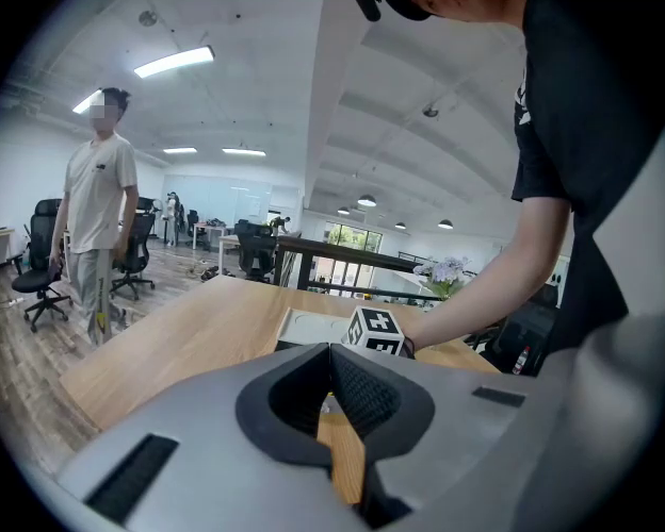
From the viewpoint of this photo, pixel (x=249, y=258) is 2.0 m away.
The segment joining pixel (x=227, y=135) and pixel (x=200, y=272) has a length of 3.9 m.
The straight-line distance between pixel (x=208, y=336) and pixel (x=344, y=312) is 0.5 m.
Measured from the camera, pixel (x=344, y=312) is 0.7 m away.
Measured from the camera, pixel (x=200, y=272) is 2.6 m away.
